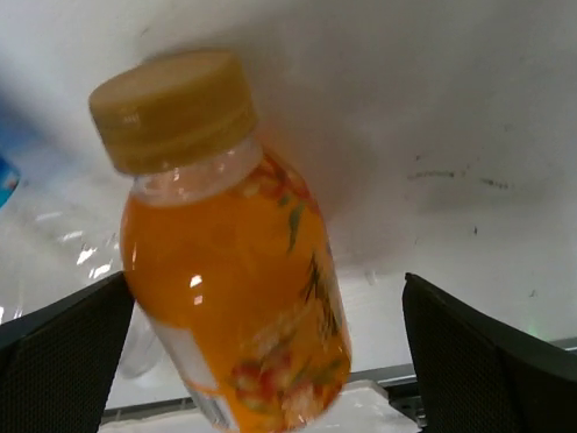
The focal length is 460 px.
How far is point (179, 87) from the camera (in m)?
0.107
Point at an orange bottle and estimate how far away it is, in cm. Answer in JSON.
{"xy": [228, 261], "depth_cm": 11.9}
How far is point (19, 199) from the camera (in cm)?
18.7
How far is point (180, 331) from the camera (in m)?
0.128
